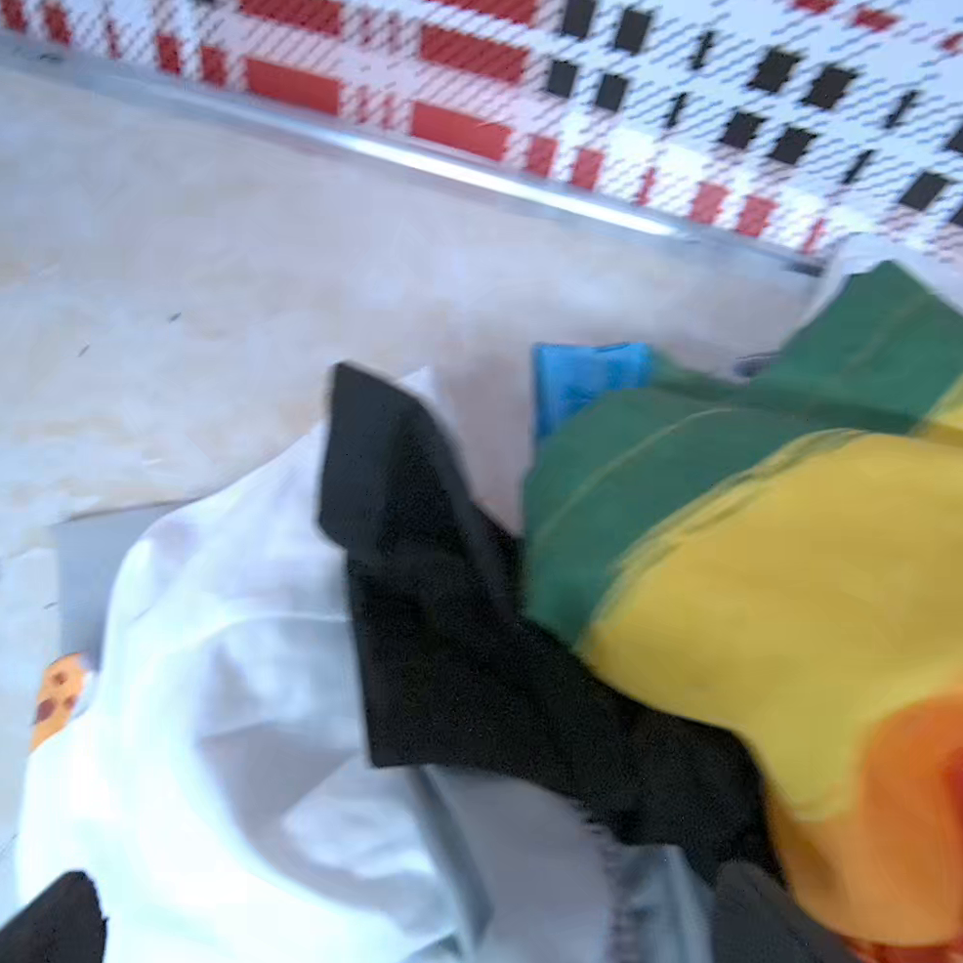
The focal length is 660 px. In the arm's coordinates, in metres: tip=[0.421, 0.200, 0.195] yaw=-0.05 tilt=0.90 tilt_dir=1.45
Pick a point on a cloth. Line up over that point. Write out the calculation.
Cloth: at (862, 558)
Going straight down, the gripper lands at: (382, 889)
Offset right in the image ~ 0.109 m
Offset up in the image ~ 0.067 m
Image right, in the arm's axes = (cos(yaw), sin(yaw)) = (cos(-0.05), sin(-0.05)) = (0.999, -0.050)
Image up, in the arm's axes = (-sin(yaw), cos(yaw)) = (0.050, 0.999)
Move = offset right * image right + offset up * image up = 0.109 * (0.999, -0.050) + 0.067 * (0.050, 0.999) = (0.112, 0.061) m
Target = tip + move = (0.421, 0.200) + (0.112, 0.061) = (0.533, 0.261) m
Length of the move = sqrt(0.112**2 + 0.061**2) = 0.128 m
Lined up before the move (within 0.02 m)? 0.128 >= 0.02, so no
